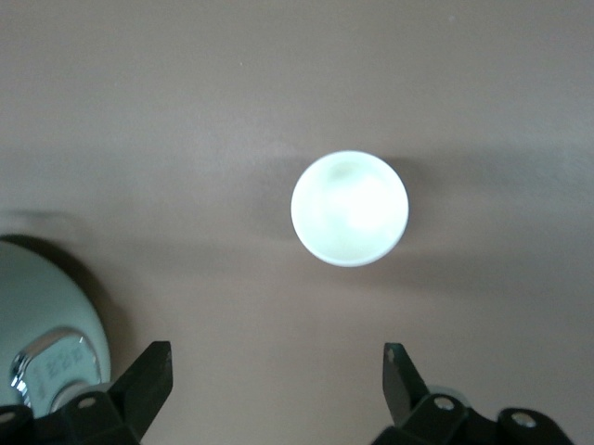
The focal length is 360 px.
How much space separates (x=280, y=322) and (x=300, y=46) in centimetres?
25.2

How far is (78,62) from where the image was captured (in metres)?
0.335

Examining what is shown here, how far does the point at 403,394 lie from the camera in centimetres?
11.9

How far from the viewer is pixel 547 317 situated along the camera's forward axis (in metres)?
0.313

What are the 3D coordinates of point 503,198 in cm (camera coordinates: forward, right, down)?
(30.2, 17.2, -2.3)

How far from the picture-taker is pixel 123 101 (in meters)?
0.335

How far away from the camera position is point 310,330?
0.348 m

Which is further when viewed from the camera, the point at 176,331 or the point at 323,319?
the point at 176,331

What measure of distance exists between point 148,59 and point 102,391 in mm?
304

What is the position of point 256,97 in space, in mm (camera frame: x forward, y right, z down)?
(317, -38, -114)

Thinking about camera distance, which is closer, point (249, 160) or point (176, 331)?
point (249, 160)

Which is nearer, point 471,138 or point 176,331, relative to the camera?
point 471,138

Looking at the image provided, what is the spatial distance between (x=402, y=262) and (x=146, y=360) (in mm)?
243

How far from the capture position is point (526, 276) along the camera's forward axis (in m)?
0.310

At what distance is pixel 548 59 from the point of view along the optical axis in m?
0.279

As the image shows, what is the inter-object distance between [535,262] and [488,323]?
66 mm

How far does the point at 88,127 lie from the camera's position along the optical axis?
34.5 cm

